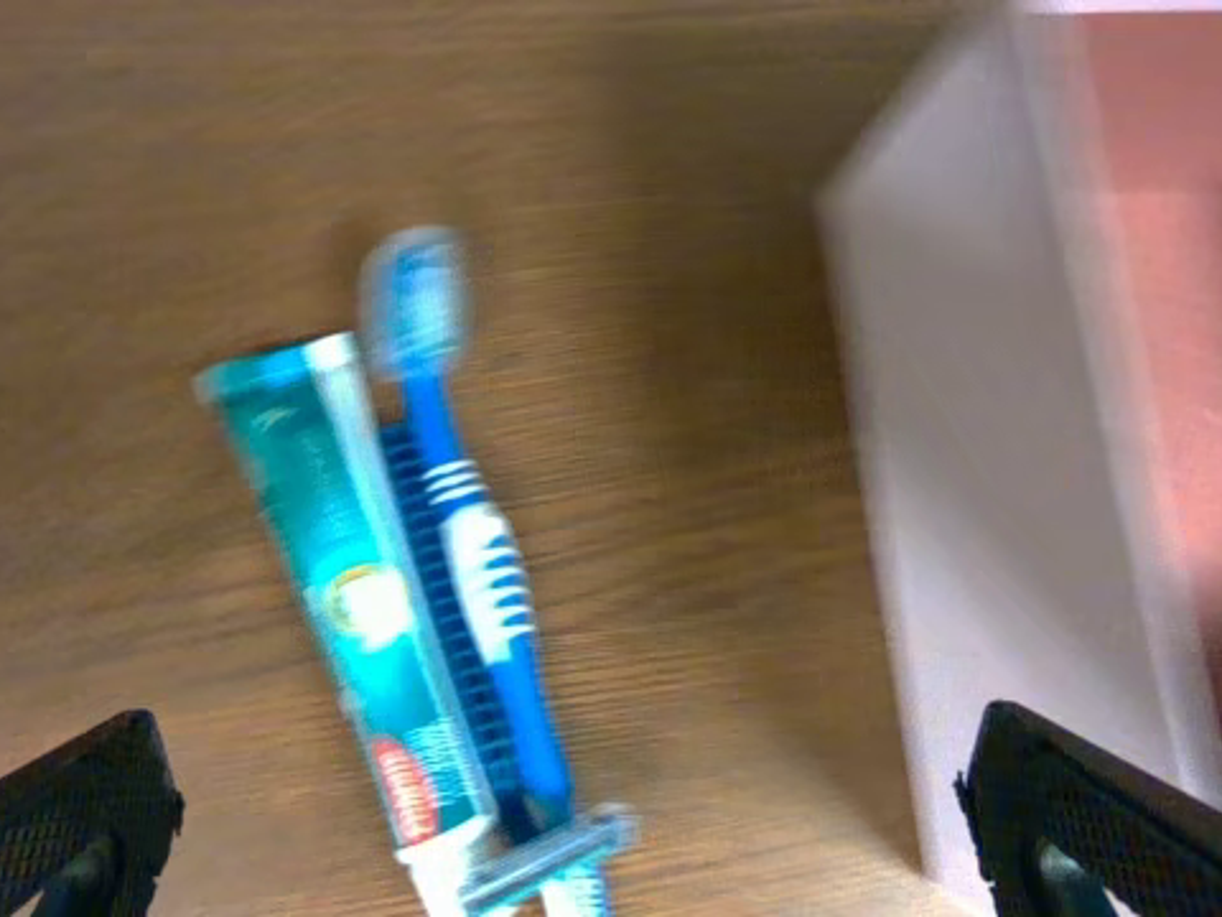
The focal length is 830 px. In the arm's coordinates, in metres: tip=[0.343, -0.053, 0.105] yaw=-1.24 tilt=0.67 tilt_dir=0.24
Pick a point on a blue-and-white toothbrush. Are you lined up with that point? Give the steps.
Blue-and-white toothbrush: at (413, 296)
Spot straight below the gripper: (539, 695)
Gap right in the picture ≈ -0.033 m
Gap up in the picture ≈ 0.094 m
Picture right, in the arm's axes = (cos(yaw), sin(yaw)) = (cos(-1.24), sin(-1.24)) = (0.325, -0.946)
Picture up, in the arm's axes = (-sin(yaw), cos(yaw)) = (0.946, 0.325)
Move = gap right × picture right + gap up × picture up = -0.033 × (0.325, -0.946) + 0.094 × (0.946, 0.325) = (0.078, 0.062) m
New position = tip + move = (0.343, -0.053) + (0.078, 0.062) = (0.421, 0.009) m
Length of the move = √(0.078² + 0.062²) = 0.100 m
Lined up (within 0.02 m)? 0.100 ≥ 0.02, so no
